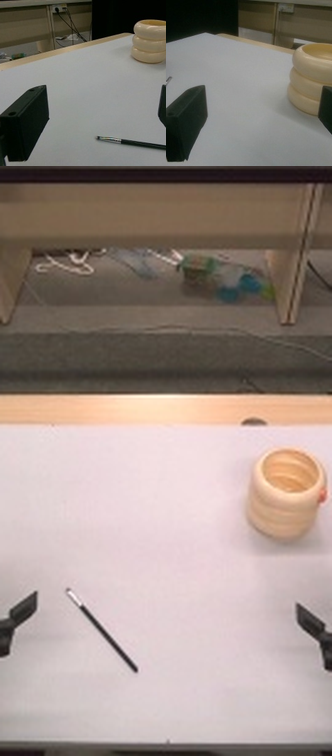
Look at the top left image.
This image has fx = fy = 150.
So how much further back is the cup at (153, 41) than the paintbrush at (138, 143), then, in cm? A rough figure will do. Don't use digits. seventeen centimetres
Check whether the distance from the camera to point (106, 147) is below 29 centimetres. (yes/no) yes
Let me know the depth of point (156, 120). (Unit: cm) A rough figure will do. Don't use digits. twenty-four centimetres
